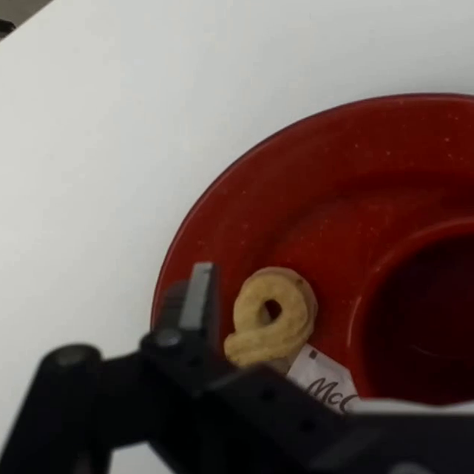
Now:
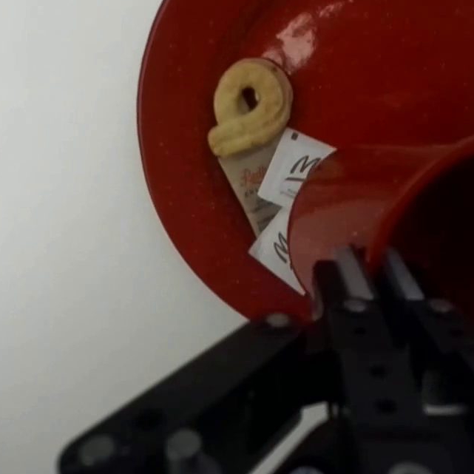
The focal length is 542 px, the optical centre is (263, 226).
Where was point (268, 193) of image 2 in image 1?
hidden
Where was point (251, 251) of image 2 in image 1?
hidden
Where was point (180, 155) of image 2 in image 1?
hidden
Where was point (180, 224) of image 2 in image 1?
hidden
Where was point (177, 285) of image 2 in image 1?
hidden
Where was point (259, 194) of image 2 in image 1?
hidden
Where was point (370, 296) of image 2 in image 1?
on the gripper
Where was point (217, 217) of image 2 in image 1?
hidden
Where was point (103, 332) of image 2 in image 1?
out of view
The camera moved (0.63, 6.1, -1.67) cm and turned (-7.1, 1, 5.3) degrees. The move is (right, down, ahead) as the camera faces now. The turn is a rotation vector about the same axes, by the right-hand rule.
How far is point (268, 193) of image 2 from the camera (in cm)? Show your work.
Same point in image 1: hidden, so can't triangulate
Depth by eye ≈ 29.8 cm
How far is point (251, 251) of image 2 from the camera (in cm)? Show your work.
Same point in image 1: hidden, so can't triangulate
Depth by eye ≈ 31.1 cm
